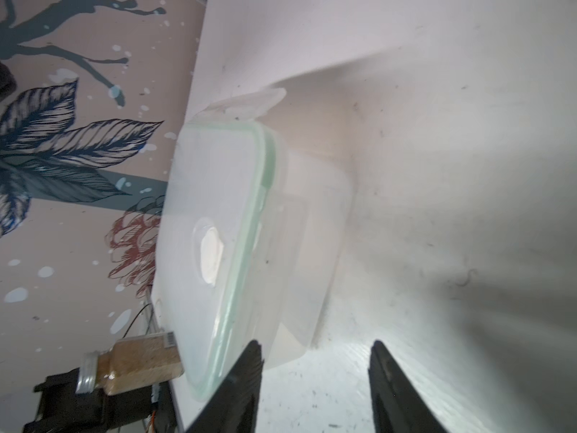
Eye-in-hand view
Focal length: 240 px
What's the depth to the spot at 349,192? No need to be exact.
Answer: 0.16 metres
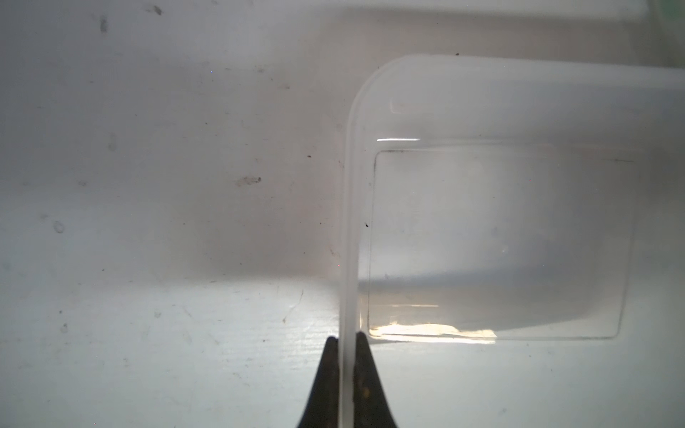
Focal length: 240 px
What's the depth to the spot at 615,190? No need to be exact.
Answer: 0.15 metres
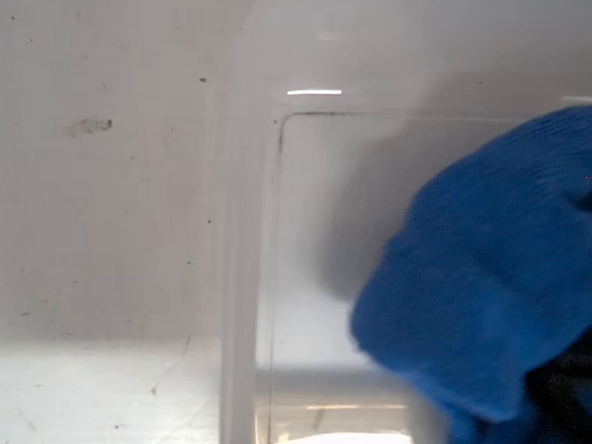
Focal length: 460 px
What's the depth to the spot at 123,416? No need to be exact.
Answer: 0.13 metres
